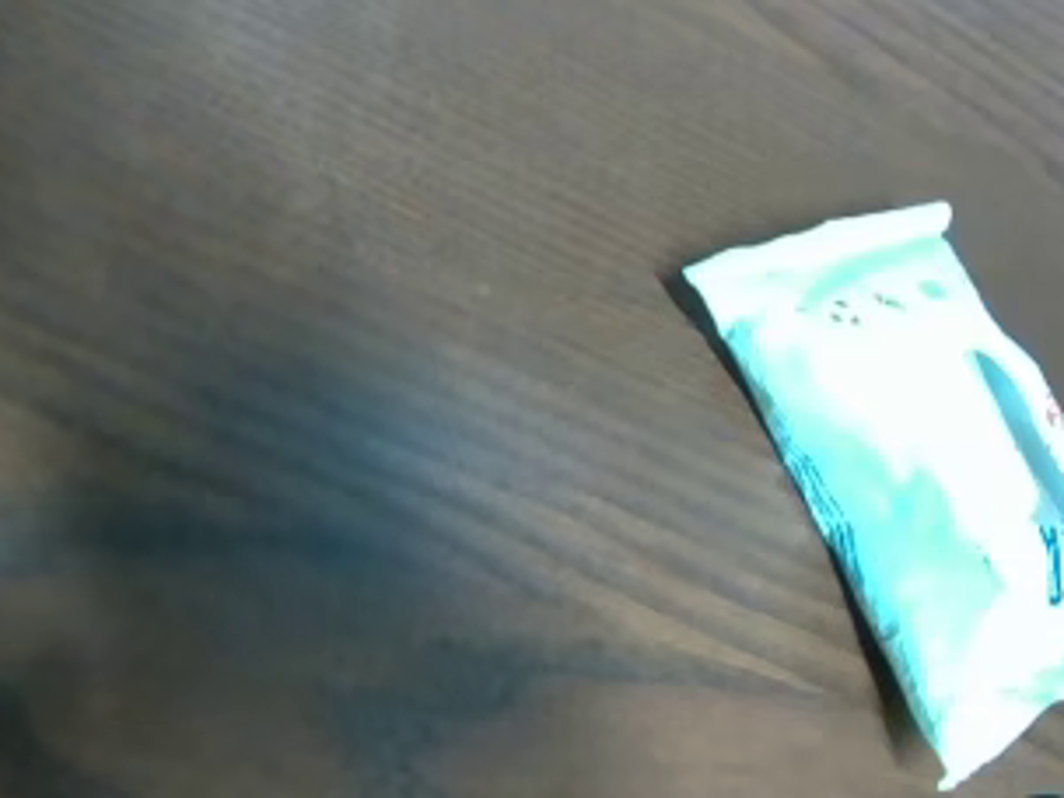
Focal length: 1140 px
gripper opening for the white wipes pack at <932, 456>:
57 mm
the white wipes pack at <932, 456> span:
115 mm
